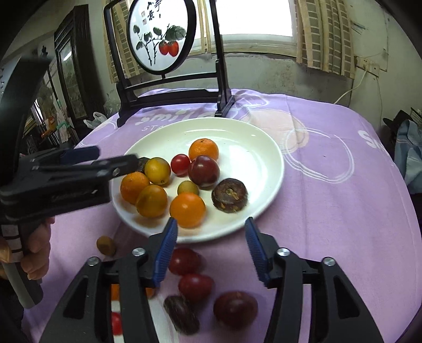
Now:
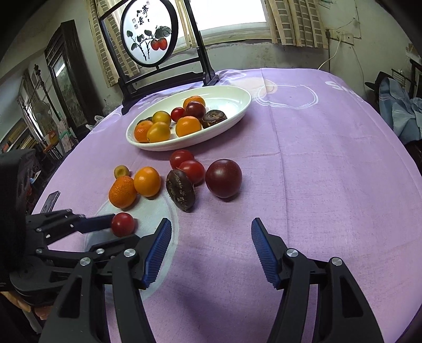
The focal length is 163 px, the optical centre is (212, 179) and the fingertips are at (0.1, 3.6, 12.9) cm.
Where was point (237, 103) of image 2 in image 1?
[259, 157]
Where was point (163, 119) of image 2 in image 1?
[159, 172]
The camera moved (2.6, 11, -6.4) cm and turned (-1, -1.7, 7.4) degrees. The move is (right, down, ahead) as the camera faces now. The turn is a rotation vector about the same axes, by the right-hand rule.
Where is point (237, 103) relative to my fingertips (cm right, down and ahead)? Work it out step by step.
In image 1: (259, 157)
Lens distortion: too large to triangulate
Depth ~ 30.4 cm
Right of the camera ~ 5.2 cm
Down from the camera ~ -15.5 cm
Offset = (right, down, depth) - fingertips = (5.2, -15.5, 30.4) - (0.1, 3.6, 12.9) = (5.1, -19.1, 17.5) cm
Between the fingers? no
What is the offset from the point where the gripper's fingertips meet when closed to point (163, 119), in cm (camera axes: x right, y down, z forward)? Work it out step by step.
In image 1: (159, 172)
Lens distortion: too large to triangulate
Depth ~ 27.8 cm
Right of the camera ~ -9.1 cm
Down from the camera ~ -11.1 cm
Offset = (right, down, depth) - fingertips = (-9.1, -11.1, 27.8) - (0.1, 3.6, 12.9) = (-9.2, -14.7, 14.9) cm
Between the fingers? no
